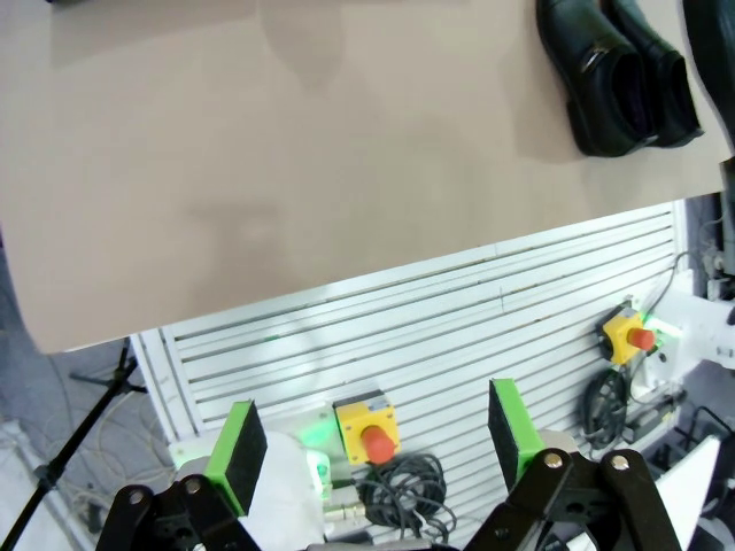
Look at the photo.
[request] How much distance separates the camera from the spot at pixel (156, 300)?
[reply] 14.1 in
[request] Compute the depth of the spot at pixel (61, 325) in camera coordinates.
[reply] 13.1 in
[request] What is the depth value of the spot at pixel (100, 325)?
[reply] 13.6 in
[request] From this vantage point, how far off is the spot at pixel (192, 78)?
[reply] 13.2 in
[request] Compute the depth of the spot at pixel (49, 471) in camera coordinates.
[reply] 16.6 in
